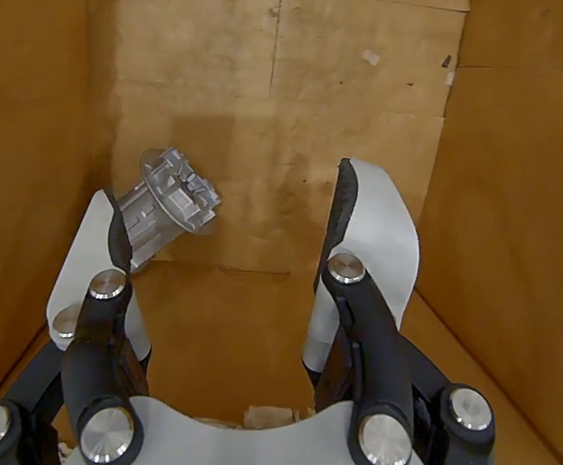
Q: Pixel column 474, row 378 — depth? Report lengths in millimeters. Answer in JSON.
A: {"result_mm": 194}
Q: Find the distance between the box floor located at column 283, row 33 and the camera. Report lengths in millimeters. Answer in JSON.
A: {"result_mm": 207}
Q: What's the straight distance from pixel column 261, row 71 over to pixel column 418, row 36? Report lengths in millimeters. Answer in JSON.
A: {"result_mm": 97}
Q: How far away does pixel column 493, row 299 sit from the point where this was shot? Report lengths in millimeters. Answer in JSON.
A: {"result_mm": 193}
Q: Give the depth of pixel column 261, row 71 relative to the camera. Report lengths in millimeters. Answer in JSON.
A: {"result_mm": 215}
